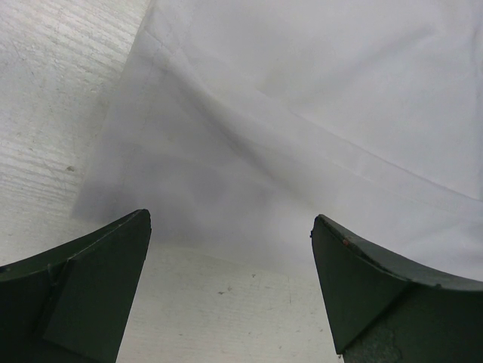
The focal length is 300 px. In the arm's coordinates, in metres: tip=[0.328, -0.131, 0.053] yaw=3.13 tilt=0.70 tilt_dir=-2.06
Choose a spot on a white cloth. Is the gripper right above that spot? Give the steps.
White cloth: pixel (260, 116)
Spot straight below the gripper: (210, 196)
Gap right in the picture ≈ 0.031 m
Gap up in the picture ≈ 0.048 m
Picture right, in the arm's axes = (cos(yaw), sin(yaw)) = (cos(3.13), sin(3.13)) = (-1.000, 0.012)
Picture up, in the arm's axes = (-sin(yaw), cos(yaw)) = (-0.012, -1.000)
Move = gap right × picture right + gap up × picture up = 0.031 × (-1.000, 0.012) + 0.048 × (-0.012, -1.000) = (-0.032, -0.048) m
Target = tip + move = (0.328, -0.131) + (-0.032, -0.048) = (0.296, -0.179) m
Length of the move = √((-0.032)² + (-0.048)²) = 0.058 m
Lined up (within 0.02 m)? 0.058 ≥ 0.02, so no
